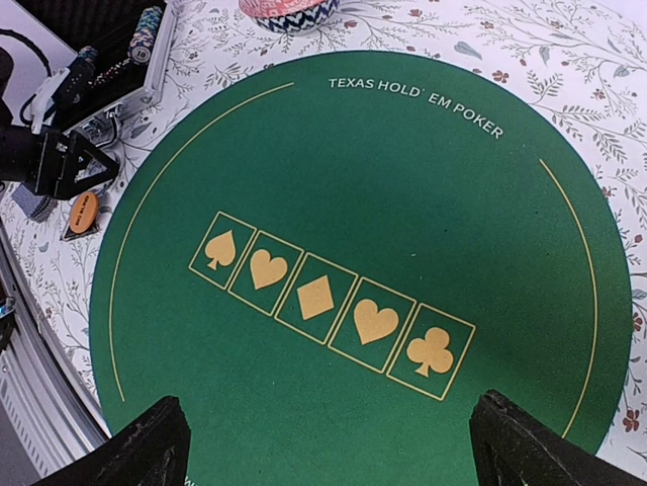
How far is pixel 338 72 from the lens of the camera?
0.306 meters

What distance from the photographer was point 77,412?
0.867 ft

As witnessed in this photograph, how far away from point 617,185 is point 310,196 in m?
0.263

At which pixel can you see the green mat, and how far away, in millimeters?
[334, 152], 278 millimeters

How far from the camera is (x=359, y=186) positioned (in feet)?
0.866

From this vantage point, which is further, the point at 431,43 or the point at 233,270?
the point at 431,43

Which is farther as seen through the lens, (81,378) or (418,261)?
(81,378)

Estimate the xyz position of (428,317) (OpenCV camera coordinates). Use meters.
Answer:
(0.070, 0.052, 0.223)

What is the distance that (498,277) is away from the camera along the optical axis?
220 millimetres

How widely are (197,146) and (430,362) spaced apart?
28.3 cm

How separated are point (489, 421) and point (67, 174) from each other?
0.363 meters

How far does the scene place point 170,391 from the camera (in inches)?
9.76

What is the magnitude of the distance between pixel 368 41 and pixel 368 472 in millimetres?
383

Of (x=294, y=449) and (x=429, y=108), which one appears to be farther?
(x=429, y=108)

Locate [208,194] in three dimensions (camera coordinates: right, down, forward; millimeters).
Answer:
(-104, -41, 295)

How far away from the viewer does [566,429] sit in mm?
174

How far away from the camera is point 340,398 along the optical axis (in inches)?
8.66

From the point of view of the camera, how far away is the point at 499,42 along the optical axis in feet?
0.923
